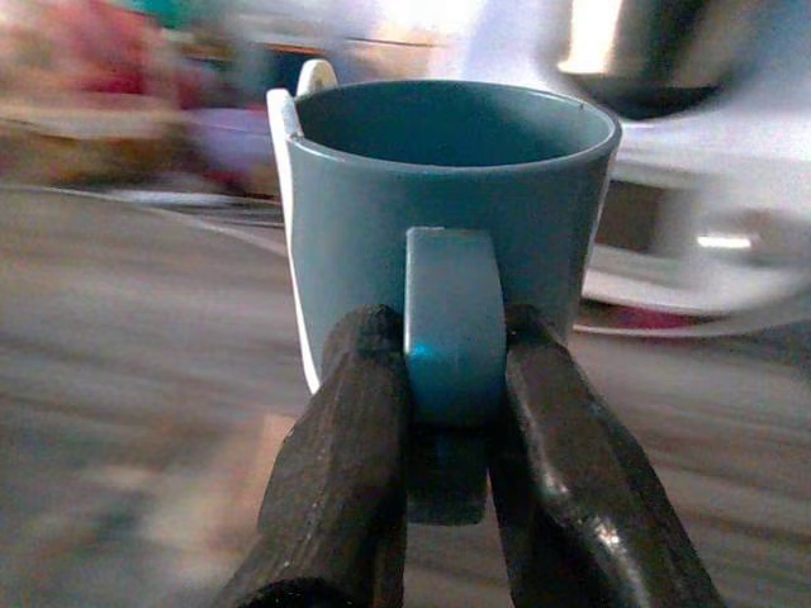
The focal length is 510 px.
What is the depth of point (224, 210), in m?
0.461
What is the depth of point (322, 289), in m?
0.112
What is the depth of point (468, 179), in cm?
8.6
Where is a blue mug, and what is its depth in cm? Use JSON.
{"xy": [444, 199], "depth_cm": 8.8}
